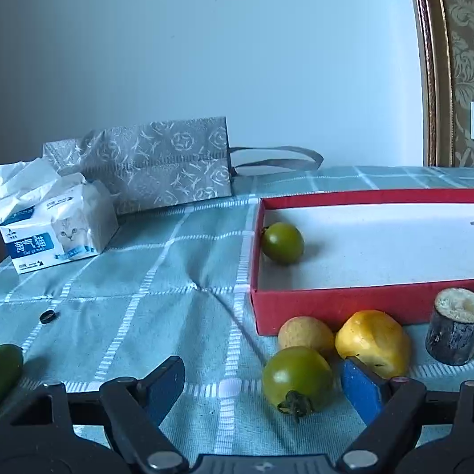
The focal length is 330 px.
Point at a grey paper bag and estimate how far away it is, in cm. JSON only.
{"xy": [147, 164], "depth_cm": 43.4}
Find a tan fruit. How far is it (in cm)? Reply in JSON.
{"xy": [305, 335], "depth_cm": 17.5}
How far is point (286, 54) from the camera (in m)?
0.593
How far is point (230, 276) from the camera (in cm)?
28.0
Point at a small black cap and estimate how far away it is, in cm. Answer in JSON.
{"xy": [48, 316], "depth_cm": 24.7}
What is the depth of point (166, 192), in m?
0.436
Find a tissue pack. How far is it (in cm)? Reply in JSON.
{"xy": [54, 231], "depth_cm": 32.1}
